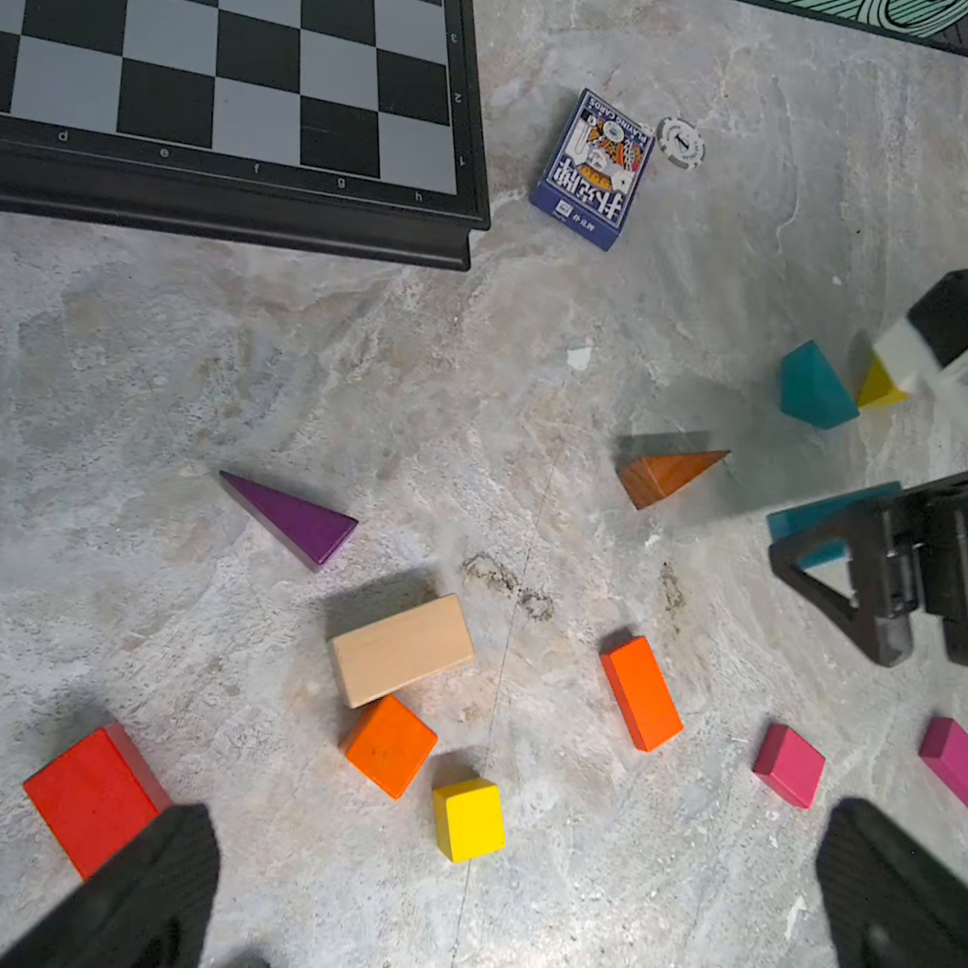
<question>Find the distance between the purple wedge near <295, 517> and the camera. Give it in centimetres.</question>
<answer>about 27.9 centimetres</answer>
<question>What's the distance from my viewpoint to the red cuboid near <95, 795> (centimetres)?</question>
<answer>about 23.0 centimetres</answer>
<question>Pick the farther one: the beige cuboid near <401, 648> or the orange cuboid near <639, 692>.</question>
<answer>the orange cuboid</answer>
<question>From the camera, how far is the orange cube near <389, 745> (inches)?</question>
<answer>about 10.6 inches</answer>
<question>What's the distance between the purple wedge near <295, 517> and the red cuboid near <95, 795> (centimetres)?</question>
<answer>about 11.7 centimetres</answer>
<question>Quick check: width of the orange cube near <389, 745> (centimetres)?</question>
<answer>about 3.4 centimetres</answer>
